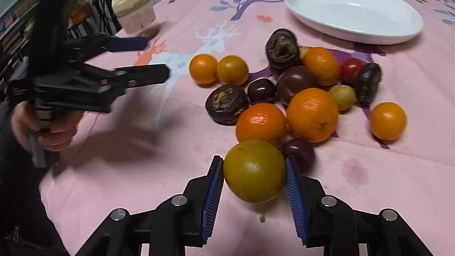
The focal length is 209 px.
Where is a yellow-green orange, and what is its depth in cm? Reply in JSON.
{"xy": [254, 169], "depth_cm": 10.3}
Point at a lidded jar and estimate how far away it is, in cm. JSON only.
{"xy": [134, 12], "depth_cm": 32.7}
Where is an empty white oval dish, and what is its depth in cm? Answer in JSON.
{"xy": [353, 12], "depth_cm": 33.1}
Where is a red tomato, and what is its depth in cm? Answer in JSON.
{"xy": [351, 68], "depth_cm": 20.2}
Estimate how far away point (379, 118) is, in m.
0.157
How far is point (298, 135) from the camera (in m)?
0.167
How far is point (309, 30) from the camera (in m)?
0.301
